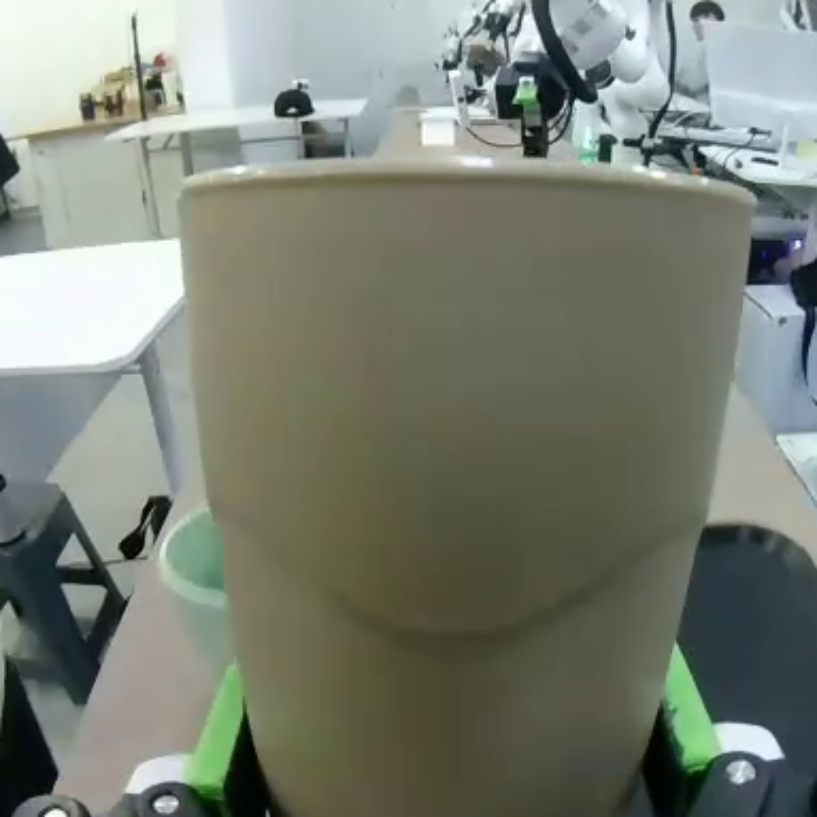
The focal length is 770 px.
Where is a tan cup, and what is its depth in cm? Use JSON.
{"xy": [462, 362], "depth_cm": 6.6}
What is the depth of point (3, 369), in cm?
101.1
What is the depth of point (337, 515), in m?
0.074
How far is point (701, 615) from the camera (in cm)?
53.8
